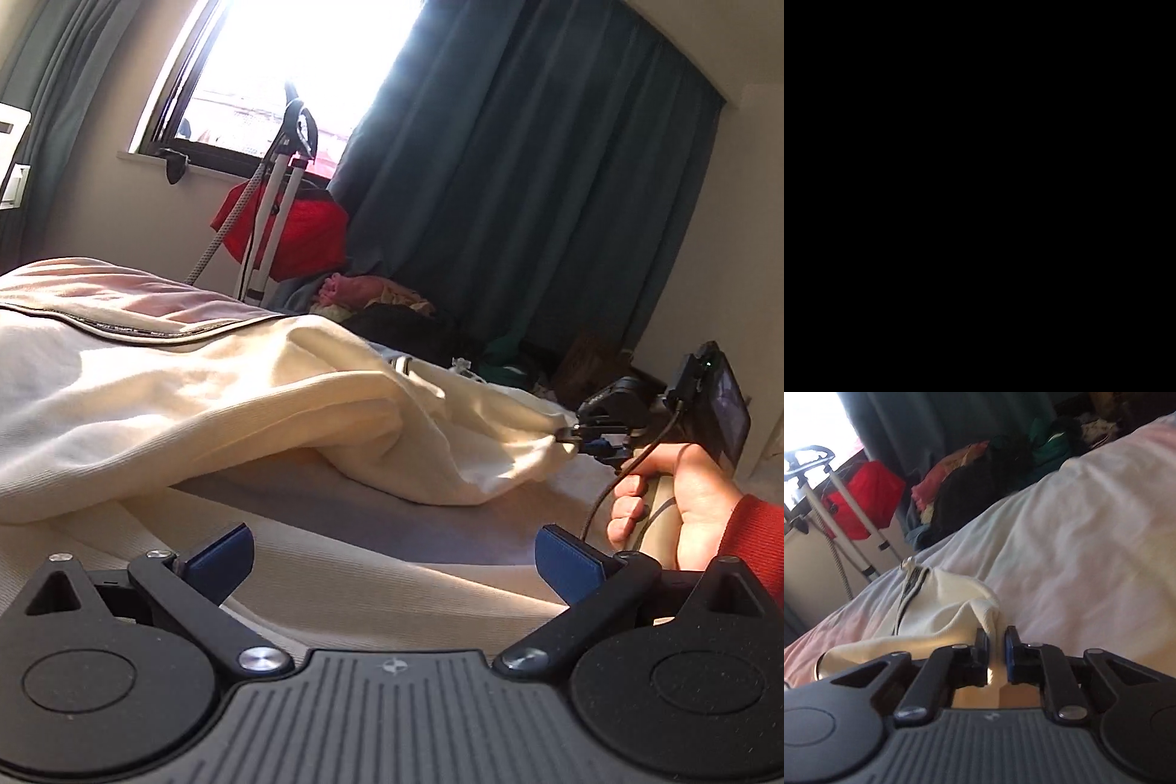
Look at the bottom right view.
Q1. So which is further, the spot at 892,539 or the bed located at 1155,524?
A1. The spot at 892,539

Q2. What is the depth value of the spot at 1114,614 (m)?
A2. 0.185 meters

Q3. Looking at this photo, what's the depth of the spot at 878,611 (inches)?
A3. 14.5 inches

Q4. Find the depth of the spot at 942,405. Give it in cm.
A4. 112.2 centimeters

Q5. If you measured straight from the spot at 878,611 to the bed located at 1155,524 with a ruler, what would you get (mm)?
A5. 356 millimeters

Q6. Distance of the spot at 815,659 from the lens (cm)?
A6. 36.4 centimeters

